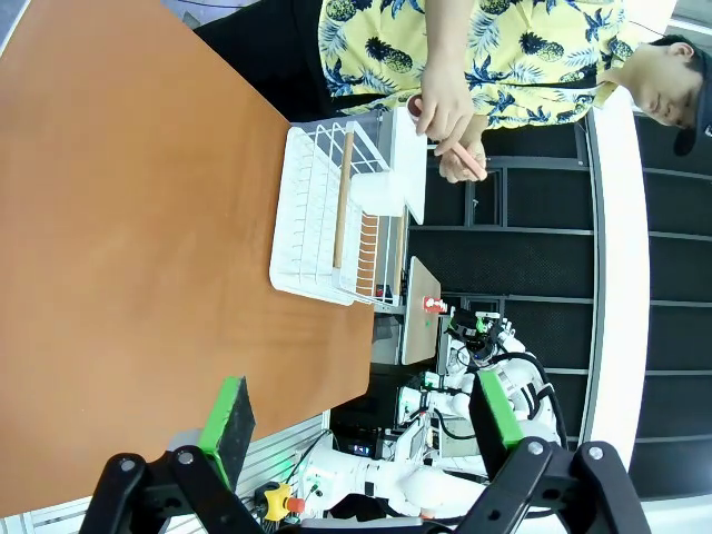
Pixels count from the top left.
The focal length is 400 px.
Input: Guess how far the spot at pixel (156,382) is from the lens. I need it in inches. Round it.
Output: 17 in.
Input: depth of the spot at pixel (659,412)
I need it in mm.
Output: Somewhere near 3528 mm.
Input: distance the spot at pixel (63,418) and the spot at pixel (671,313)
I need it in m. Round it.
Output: Just about 5.21 m.
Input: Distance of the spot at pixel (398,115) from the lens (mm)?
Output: 1332 mm or so.
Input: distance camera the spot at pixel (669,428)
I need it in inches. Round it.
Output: The spot at pixel (669,428) sits about 135 in away.
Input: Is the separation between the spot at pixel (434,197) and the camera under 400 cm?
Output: No
